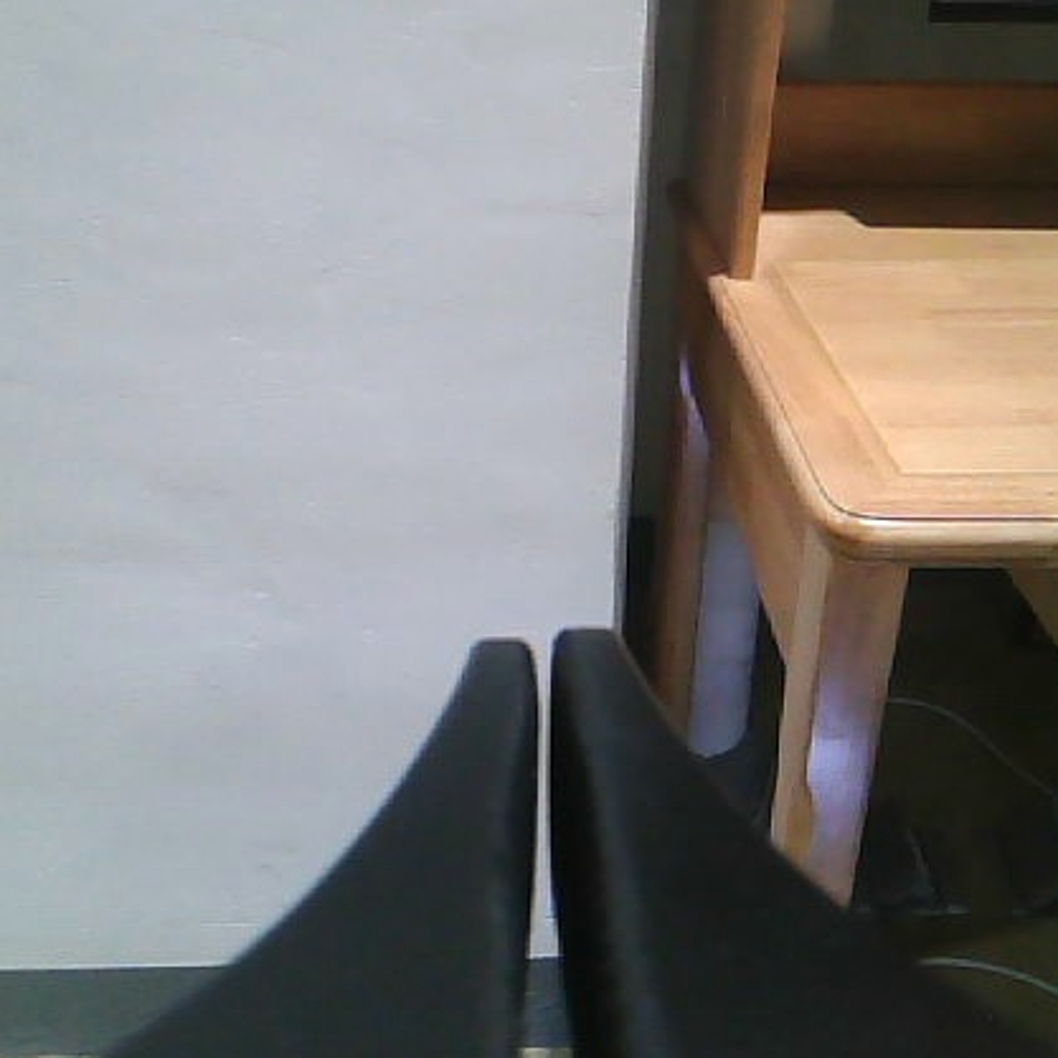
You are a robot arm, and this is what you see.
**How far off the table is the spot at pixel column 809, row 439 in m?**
It's 0.000m up.

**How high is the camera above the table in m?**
The camera is at 0.297m.

